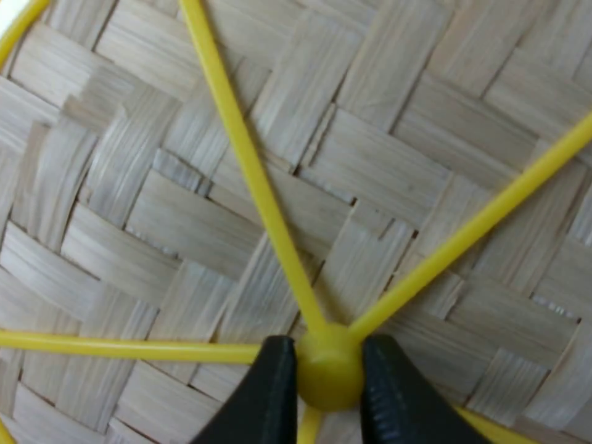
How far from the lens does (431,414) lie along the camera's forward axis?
0.083 meters

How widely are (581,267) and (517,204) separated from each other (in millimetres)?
20

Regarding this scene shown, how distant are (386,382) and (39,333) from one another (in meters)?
0.079

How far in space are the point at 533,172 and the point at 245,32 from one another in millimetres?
64

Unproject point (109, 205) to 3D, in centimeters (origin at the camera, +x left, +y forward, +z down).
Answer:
(3.8, 11.6, -0.3)

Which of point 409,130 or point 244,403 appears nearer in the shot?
point 244,403

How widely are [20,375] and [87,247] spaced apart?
36 mm

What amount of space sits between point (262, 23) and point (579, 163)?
0.070m

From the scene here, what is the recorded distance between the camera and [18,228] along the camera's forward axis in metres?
0.120

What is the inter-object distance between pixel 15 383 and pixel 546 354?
0.117 metres

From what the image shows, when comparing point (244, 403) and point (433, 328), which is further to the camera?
point (433, 328)

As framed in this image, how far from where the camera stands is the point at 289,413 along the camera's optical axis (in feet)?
0.317

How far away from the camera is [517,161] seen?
0.112 meters

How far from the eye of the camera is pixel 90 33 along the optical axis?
116 millimetres

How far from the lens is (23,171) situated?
11.9 centimetres

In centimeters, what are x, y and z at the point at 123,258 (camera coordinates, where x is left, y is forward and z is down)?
(3.6, 11.8, 0.8)

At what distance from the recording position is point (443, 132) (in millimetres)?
112

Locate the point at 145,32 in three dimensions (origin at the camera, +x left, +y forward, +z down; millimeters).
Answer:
(30, 114, -38)

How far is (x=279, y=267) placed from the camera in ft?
0.381

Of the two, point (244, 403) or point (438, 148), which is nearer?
point (244, 403)

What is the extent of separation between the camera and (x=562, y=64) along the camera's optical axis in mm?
109
